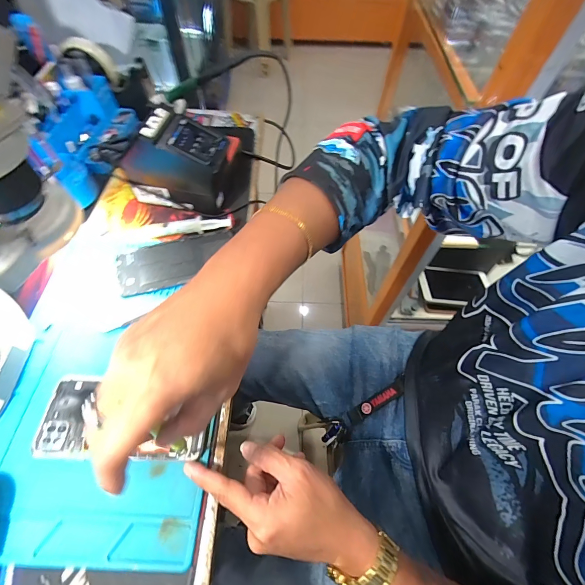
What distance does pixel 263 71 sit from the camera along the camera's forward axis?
206.2 centimetres

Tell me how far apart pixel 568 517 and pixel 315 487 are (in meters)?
0.199

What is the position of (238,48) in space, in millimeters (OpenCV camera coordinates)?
(-375, -1695, 2161)

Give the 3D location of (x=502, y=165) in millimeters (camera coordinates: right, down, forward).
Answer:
(167, -101, 247)

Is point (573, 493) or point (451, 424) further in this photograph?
point (451, 424)

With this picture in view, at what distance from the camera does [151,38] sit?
4.518 feet

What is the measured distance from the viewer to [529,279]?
269mm

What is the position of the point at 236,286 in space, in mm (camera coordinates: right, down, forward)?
(-37, -4, 207)

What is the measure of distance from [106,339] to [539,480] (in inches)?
17.80

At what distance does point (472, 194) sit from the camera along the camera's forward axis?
271mm

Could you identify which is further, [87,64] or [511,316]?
[87,64]

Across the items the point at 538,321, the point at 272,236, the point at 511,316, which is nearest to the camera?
the point at 272,236

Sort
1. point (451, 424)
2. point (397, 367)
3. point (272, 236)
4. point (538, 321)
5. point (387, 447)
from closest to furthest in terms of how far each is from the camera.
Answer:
point (272, 236) → point (538, 321) → point (451, 424) → point (387, 447) → point (397, 367)

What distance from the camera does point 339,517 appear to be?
268 mm

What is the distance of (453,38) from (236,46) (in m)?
2.151

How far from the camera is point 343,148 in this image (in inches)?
11.06

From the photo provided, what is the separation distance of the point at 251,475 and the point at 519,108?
1.285 ft

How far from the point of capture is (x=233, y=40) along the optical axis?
6.742ft

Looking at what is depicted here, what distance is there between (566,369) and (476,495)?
0.566 feet

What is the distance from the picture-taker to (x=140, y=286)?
0.390 meters

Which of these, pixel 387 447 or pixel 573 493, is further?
pixel 387 447

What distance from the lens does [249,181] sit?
505 mm

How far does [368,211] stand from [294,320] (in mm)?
964
